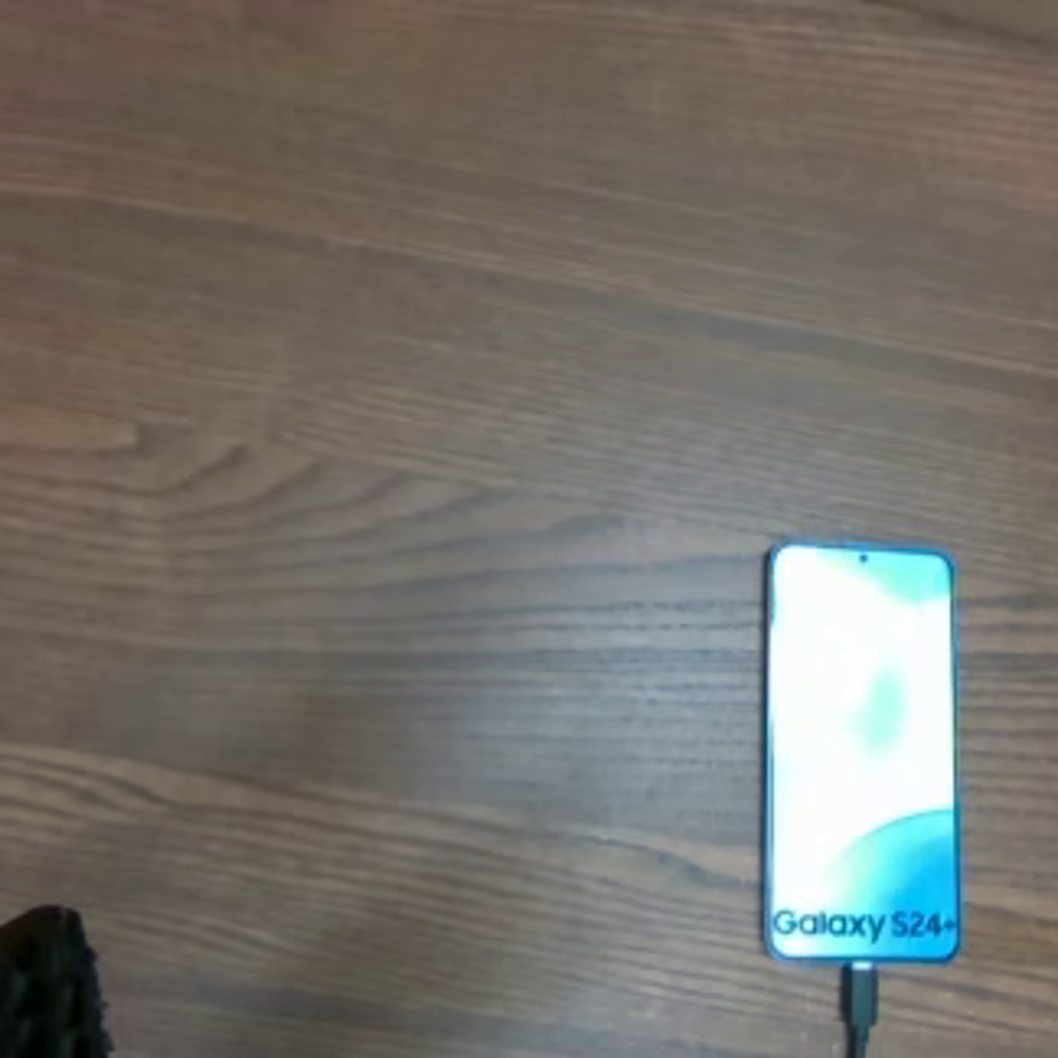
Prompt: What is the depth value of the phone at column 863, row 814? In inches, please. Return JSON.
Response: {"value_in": 15.8}

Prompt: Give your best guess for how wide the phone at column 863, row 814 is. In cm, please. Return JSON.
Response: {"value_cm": 7.3}

